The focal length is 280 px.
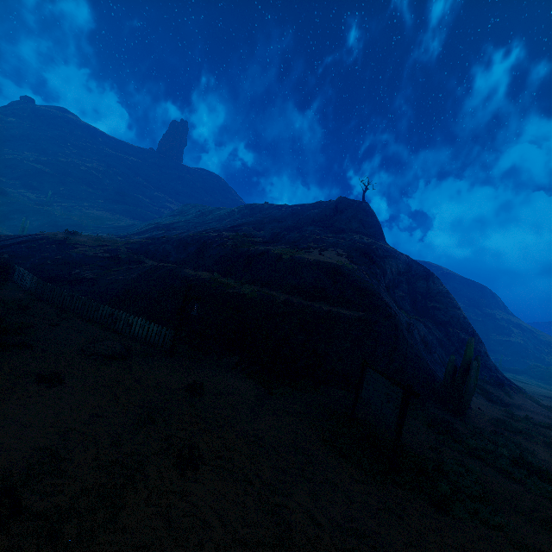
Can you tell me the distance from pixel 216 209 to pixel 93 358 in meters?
59.5

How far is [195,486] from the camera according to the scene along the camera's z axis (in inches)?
197

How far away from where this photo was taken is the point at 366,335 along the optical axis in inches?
603

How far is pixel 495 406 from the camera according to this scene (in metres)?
20.0

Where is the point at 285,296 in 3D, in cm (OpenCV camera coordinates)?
(57, 117, 1588)

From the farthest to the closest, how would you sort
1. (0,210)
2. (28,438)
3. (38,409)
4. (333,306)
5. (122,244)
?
(0,210)
(122,244)
(333,306)
(38,409)
(28,438)

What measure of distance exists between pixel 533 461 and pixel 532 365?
81967mm

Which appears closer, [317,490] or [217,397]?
[317,490]

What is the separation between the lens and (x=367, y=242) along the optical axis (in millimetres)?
31344

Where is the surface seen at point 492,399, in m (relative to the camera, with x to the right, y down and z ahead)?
(16.97, 9.72, 21.67)

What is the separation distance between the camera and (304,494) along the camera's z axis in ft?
18.2

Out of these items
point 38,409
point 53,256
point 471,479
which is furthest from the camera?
point 53,256

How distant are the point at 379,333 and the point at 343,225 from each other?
24.0m

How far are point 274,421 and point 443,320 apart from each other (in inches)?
1139

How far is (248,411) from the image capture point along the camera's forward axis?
28.3 ft

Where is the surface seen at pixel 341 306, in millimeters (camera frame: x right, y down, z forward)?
(4011, 1886, 17000)

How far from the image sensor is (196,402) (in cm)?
827

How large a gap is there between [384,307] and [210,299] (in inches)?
408

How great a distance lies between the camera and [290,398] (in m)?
10.6

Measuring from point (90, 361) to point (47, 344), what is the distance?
198cm

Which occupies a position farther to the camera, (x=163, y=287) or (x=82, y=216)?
(x=82, y=216)

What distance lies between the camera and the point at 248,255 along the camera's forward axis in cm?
2247

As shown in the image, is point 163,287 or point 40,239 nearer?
point 163,287
